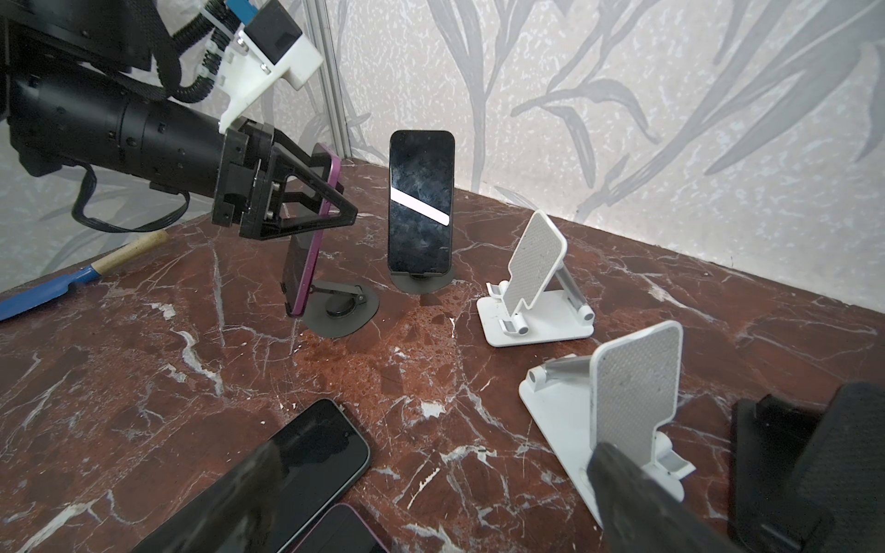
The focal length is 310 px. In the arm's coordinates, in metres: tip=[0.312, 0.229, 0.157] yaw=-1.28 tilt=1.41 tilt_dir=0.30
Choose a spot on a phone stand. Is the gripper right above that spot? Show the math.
Phone stand: pixel (523, 314)
Where the gripper would land: below the picture
Gap right in the picture ≈ 0.080 m
Gap up in the picture ≈ 0.182 m
Picture right, in the arm's axes = (cos(yaw), sin(yaw)) = (cos(-1.28), sin(-1.28)) = (0.287, -0.958)
Picture up, in the arm's axes = (-sin(yaw), cos(yaw)) = (0.958, 0.287)
Move = gap right * picture right + gap up * picture up = 0.080 * (0.287, -0.958) + 0.182 * (0.958, 0.287) = (0.197, -0.024) m
New position = tip + move = (0.312, 0.229) + (0.197, -0.024) = (0.509, 0.205) m
Length of the move = sqrt(0.197^2 + (-0.024)^2) = 0.198 m
Lined up (within 0.02 m)? 0.198 >= 0.02, so no
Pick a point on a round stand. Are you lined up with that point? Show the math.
Round stand: pixel (416, 285)
Where the gripper would land: below the picture
Gap right in the picture ≈ -0.031 m
Gap up in the picture ≈ 0.264 m
Picture right, in the arm's axes = (cos(yaw), sin(yaw)) = (cos(-1.28), sin(-1.28)) = (0.287, -0.958)
Picture up, in the arm's axes = (-sin(yaw), cos(yaw)) = (0.958, 0.287)
Move = gap right * picture right + gap up * picture up = -0.031 * (0.287, -0.958) + 0.264 * (0.958, 0.287) = (0.244, 0.105) m
New position = tip + move = (0.312, 0.229) + (0.244, 0.105) = (0.556, 0.334) m
Length of the move = sqrt(0.244^2 + 0.105^2) = 0.266 m
Lined up (within 0.02 m)? 0.266 >= 0.02, so no
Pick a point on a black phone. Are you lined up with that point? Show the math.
Black phone: pixel (422, 150)
Where the gripper would land: below the picture
Gap right in the picture ≈ -0.015 m
Gap up in the picture ≈ 0.304 m
Picture right, in the arm's axes = (cos(yaw), sin(yaw)) = (cos(-1.28), sin(-1.28)) = (0.287, -0.958)
Picture up, in the arm's axes = (-sin(yaw), cos(yaw)) = (0.958, 0.287)
Move = gap right * picture right + gap up * picture up = -0.015 * (0.287, -0.958) + 0.304 * (0.958, 0.287) = (0.287, 0.102) m
New position = tip + move = (0.312, 0.229) + (0.287, 0.102) = (0.599, 0.331) m
Length of the move = sqrt(0.287^2 + 0.102^2) = 0.305 m
Lined up (within 0.02 m)? 0.305 >= 0.02, so no
